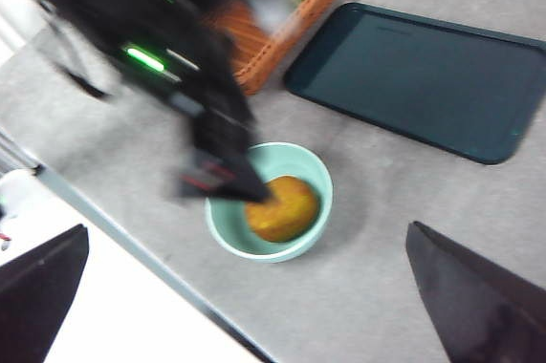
Prompt: Figure out the distance from the fingertips to the dark flat tray seen at column 422, row 75.
Response: 423 millimeters

